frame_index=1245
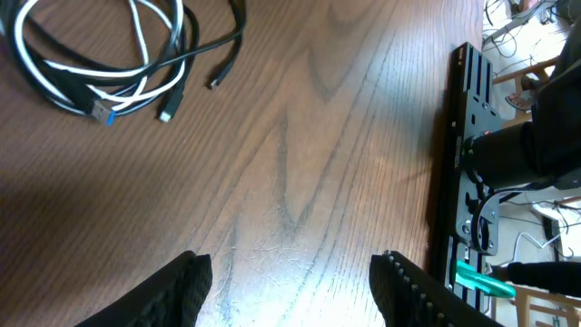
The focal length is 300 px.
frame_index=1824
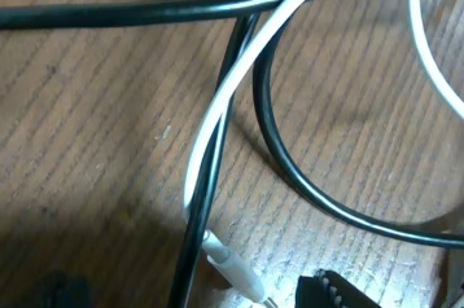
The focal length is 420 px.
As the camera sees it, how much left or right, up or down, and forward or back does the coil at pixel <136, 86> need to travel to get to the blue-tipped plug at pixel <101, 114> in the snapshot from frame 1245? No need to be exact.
Left 1 inch, down 1 inch, back 1 inch.
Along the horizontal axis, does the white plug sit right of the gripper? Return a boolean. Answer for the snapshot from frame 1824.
True
